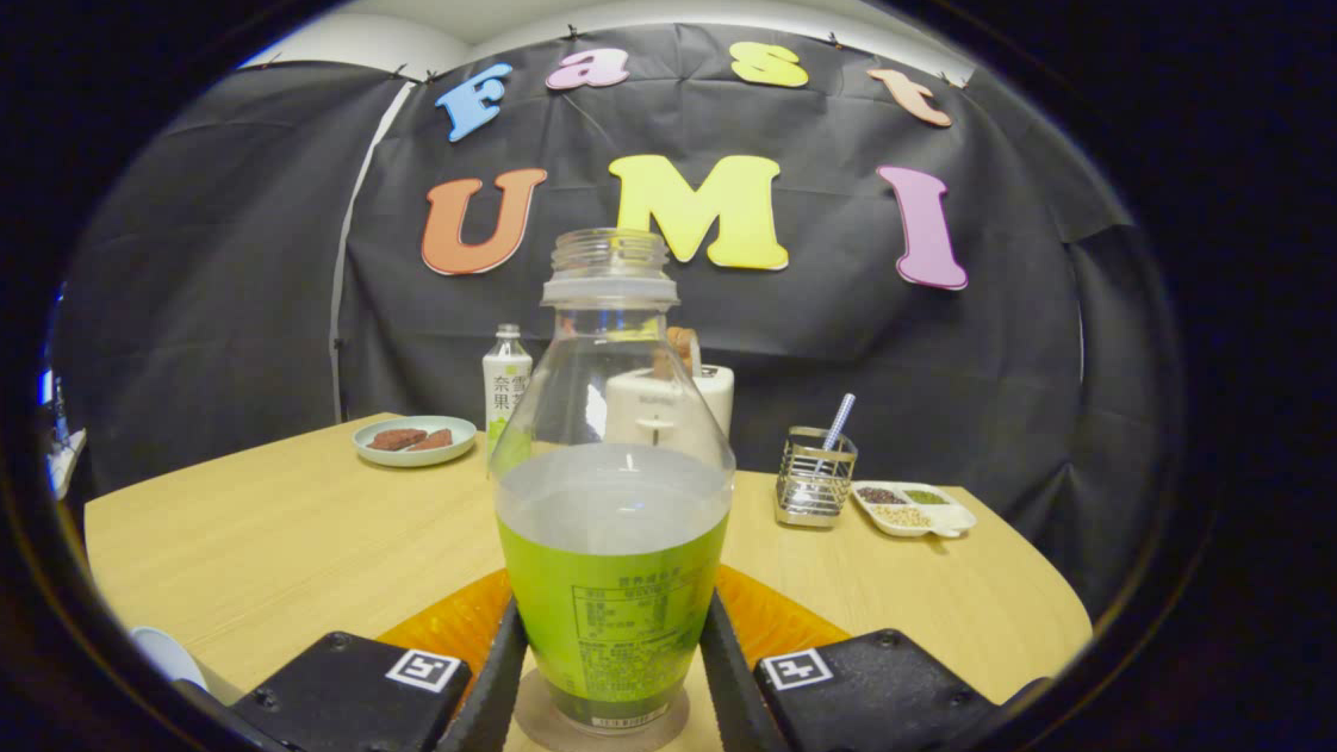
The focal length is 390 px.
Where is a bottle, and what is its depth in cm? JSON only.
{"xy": [614, 457], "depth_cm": 8.5}
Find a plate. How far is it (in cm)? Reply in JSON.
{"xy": [386, 457], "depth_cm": 45.4}
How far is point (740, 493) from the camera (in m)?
0.447
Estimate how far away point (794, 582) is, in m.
0.260
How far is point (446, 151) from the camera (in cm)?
68.4
